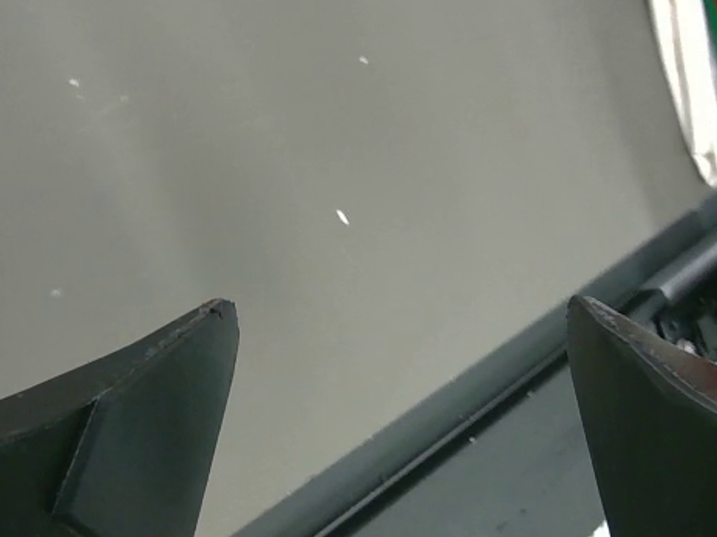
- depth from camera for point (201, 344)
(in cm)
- 12.7 cm
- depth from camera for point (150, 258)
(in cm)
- 28.7 cm
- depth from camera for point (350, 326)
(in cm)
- 33.5 cm
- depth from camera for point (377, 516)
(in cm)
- 34.5 cm
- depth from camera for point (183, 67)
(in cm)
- 29.1 cm
